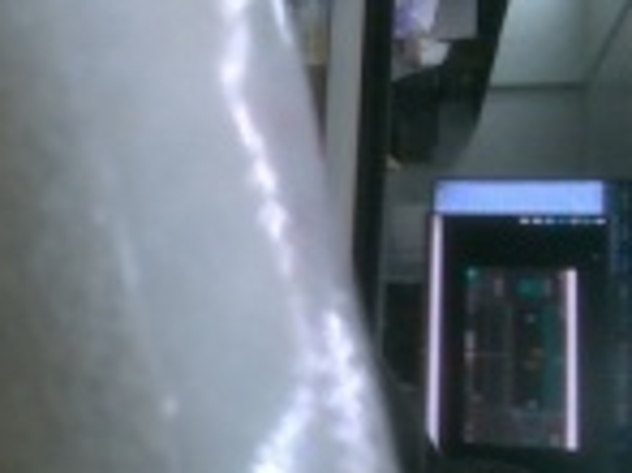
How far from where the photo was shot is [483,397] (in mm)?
3222

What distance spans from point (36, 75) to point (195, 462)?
1.00 inches

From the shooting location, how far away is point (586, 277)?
3271mm

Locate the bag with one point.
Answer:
[113,247]

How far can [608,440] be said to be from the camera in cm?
330.6

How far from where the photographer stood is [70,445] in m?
0.054

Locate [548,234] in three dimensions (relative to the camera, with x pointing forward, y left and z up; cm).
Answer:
(327.0, -72.0, 0.1)

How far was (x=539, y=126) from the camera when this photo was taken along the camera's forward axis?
12.161ft

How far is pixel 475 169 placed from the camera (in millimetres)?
3453

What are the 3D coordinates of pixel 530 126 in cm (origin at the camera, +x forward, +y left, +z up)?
(368.1, -74.7, 39.2)

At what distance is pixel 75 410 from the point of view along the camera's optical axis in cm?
5.4

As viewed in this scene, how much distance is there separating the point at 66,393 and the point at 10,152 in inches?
0.58

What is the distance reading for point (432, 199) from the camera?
319.7 centimetres
